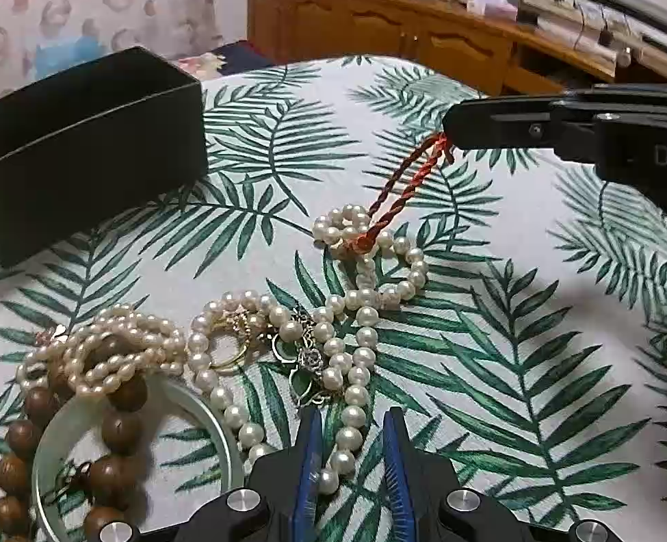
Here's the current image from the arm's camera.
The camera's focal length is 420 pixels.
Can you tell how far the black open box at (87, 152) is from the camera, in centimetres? 16.7 centimetres
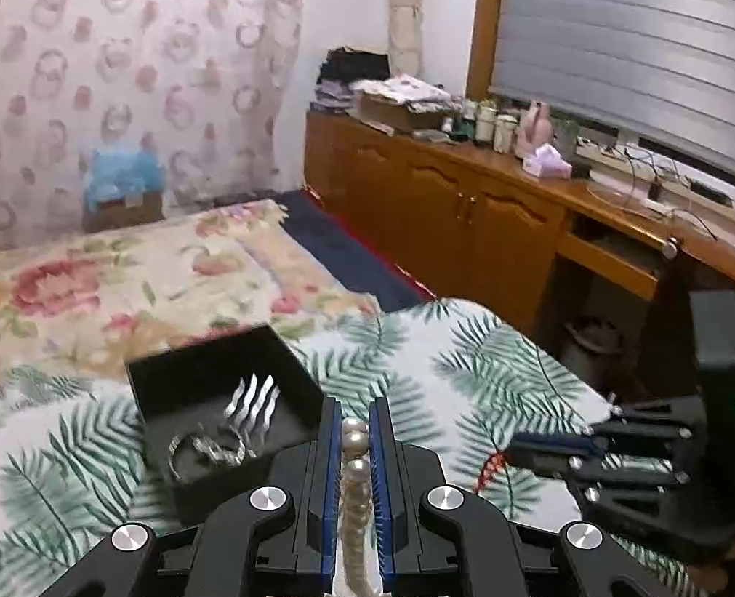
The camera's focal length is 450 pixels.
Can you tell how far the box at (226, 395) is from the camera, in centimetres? 36.8 centimetres
